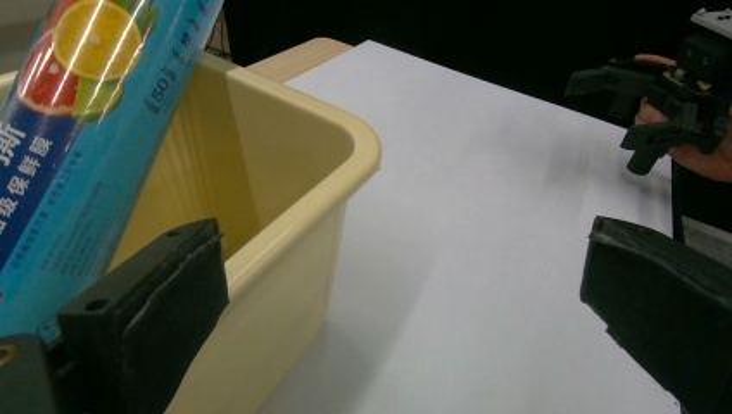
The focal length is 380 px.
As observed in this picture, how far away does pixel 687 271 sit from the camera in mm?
65

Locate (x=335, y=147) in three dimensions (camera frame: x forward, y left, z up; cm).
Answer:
(18.6, 1.5, 3.0)

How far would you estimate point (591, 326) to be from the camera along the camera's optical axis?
0.303 meters

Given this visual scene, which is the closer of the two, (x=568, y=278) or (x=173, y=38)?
(x=173, y=38)

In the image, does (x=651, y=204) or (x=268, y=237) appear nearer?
(x=268, y=237)

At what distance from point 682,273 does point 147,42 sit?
0.647ft

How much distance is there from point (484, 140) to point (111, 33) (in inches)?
16.18

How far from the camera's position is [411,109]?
502mm

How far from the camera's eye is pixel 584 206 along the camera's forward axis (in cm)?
41.2

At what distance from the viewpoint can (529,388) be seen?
0.259 meters

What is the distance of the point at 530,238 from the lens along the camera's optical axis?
1.194ft

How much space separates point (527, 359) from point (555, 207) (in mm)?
191

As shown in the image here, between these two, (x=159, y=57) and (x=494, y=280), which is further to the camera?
(x=494, y=280)

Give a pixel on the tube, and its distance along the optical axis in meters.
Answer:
[78,130], 0.150 meters

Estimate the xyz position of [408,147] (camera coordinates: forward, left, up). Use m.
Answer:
(0.440, -0.049, 0.070)

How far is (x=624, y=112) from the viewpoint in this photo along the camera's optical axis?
40.2 centimetres

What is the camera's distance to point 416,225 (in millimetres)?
354

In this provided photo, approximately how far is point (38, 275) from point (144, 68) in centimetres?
9.2
